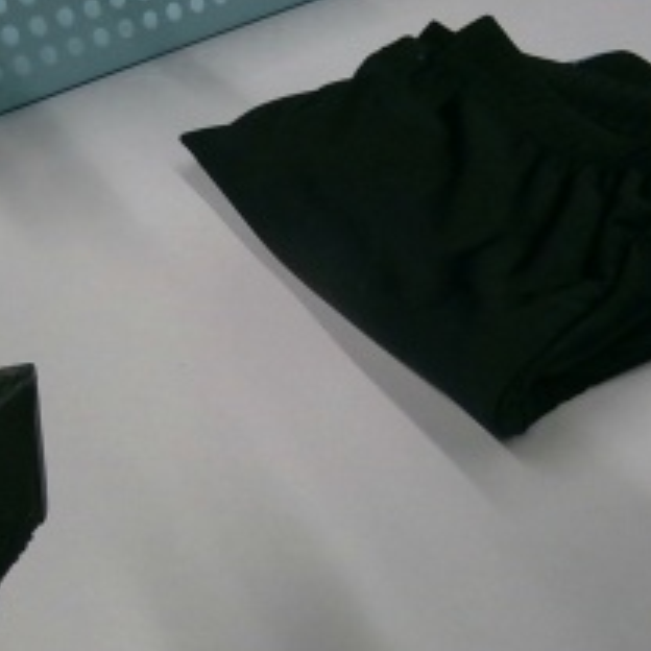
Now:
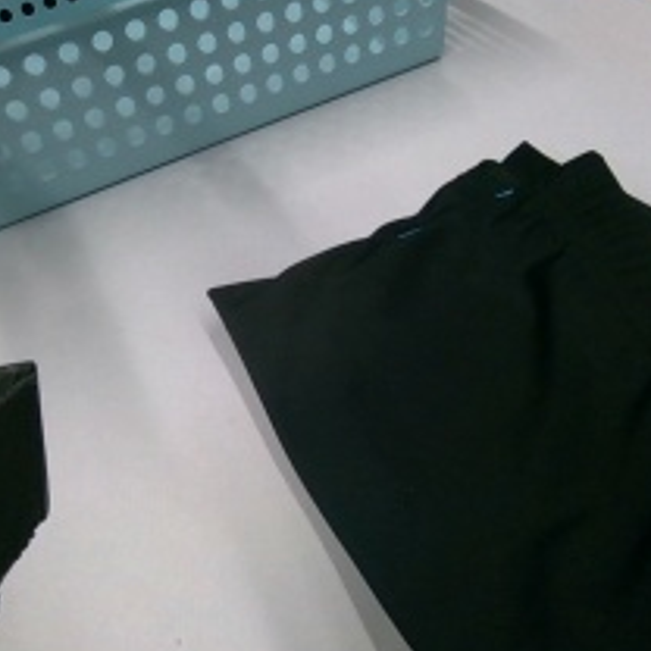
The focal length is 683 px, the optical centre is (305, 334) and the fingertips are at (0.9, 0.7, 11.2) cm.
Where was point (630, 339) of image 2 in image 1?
[522, 135]
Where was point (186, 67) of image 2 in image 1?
out of view
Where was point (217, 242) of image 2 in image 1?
[182, 115]
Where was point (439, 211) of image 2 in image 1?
[368, 71]
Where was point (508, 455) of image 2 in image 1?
[433, 214]
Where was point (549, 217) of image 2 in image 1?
[455, 64]
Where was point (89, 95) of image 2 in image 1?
out of view
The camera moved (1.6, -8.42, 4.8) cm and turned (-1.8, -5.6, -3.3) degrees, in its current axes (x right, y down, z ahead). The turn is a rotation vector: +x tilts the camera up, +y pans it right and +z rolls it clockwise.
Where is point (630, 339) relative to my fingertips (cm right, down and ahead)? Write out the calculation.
In image 1: (522, 135)
Lens distortion: small
Without the rotation = (522, 135) rotated by (1.8, 5.6, 3.3) degrees = (613, 119)
Shift in y = 119 - 339 = -220 px
Pixels from centre = 119 - 334 = -215 px
Depth = (focal length · move down - pixels from centre · move ahead) / shift = (683 · (-8.42) - (-215) · 4.8) / (-220) = (-5750.86 - (-1032)) / (-220) = -4718.86 / (-220) = 21.4 cm
Right of the camera = (x - centre x) · depth / focal length = (630 - 305) · 21.4 / 683 = 10.2 cm
Down from the camera = (y - centre y) · depth / focal length = (339 - 334) · 21.4 / 683 = 0.2 cm
Offset = (right, down, depth) - fingertips = (10.2, 0.2, 21.4) - (0.9, 0.7, 11.2) = (9.3, -0.5, 10.2) cm
Between the fingers? no
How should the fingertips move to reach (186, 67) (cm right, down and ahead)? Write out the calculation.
In image 1: out of view, so can't triangulate
Estimated depth ≈ 31.2 cm
Right of the camera = (x - centre x) · depth / focal length = (186 - 305) · 31.2 / 683 = -5.4 cm
Down from the camera = (y - centre y) · depth / focal length = (67 - 334) · 31.2 / 683 = -12.2 cm
Offset = (right, down, depth) - fingertips = (-5.4, -12.2, 31.2) - (0.9, 0.7, 11.2) = (-6.3, -12.9, 20.0) cm
Between the fingers? no
